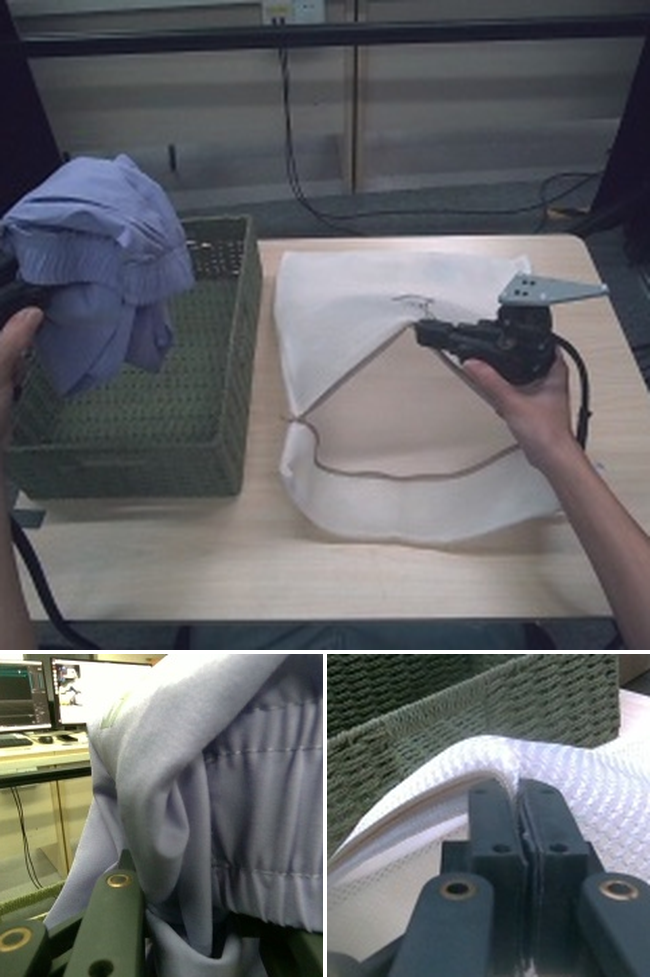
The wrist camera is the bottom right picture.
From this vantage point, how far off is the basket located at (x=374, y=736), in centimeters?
30.3
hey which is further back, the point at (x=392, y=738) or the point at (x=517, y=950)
point at (x=392, y=738)
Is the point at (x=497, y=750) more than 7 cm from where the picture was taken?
Yes
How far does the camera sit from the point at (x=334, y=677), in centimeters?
51.0
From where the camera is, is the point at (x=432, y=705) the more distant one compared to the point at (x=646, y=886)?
Yes
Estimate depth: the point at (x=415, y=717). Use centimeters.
31.5
